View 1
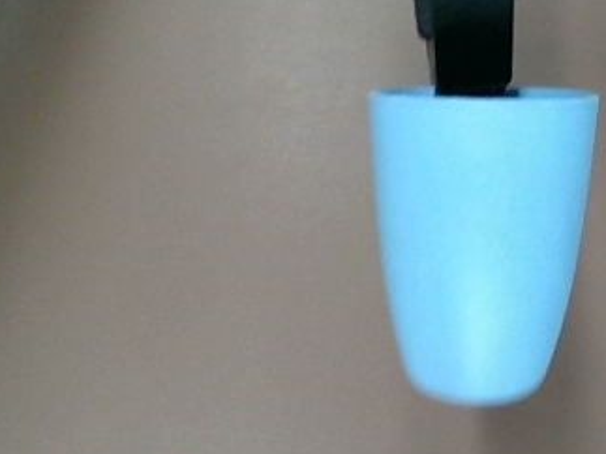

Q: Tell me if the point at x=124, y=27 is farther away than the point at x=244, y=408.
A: Yes
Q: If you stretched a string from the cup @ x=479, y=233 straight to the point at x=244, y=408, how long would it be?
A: 32.6 cm
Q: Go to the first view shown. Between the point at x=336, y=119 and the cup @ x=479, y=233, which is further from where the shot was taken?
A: The point at x=336, y=119
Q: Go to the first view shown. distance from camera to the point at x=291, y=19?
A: 73.9 cm
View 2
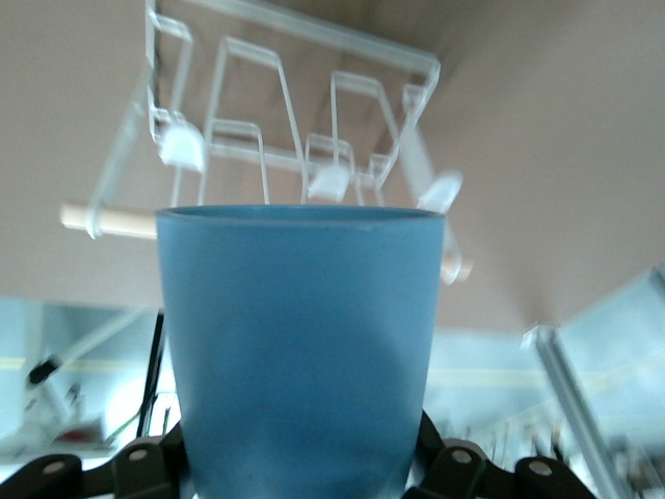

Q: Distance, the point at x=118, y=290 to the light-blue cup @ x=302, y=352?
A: 54.9 cm
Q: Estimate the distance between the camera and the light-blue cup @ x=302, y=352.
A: 8.3 cm
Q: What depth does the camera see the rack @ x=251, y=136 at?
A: 37.6 cm
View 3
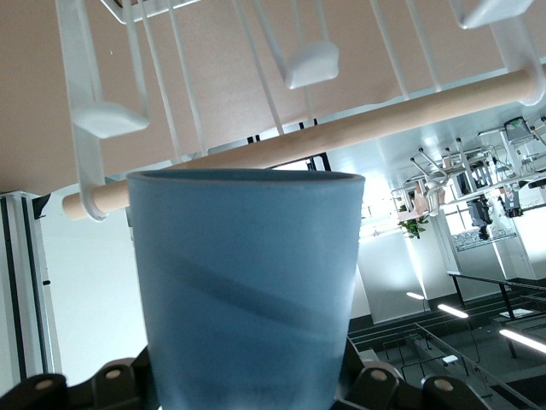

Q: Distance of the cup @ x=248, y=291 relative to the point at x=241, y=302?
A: 0.4 cm
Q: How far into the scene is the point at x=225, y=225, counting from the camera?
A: 7.8 cm
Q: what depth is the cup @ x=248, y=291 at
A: 8.4 cm
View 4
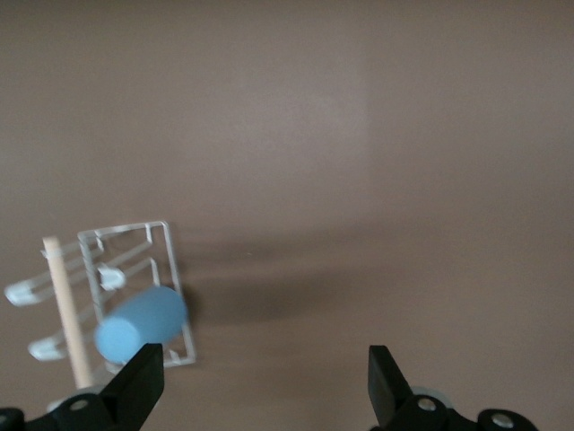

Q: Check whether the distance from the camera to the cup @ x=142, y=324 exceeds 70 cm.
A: No
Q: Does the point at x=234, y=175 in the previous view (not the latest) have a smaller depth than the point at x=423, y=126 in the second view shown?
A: Yes
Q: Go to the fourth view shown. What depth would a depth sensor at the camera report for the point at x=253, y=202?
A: 52.7 cm
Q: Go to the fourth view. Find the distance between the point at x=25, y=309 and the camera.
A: 54.5 cm
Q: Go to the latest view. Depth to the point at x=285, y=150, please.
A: 51.7 cm
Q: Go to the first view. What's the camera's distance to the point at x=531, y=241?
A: 27.7 cm
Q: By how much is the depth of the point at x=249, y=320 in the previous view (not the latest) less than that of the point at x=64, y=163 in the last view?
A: 42.8 cm
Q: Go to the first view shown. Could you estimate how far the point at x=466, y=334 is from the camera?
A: 29.1 cm
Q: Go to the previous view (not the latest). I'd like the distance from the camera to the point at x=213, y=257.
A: 8.1 cm
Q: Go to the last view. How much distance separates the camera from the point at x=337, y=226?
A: 53.5 cm
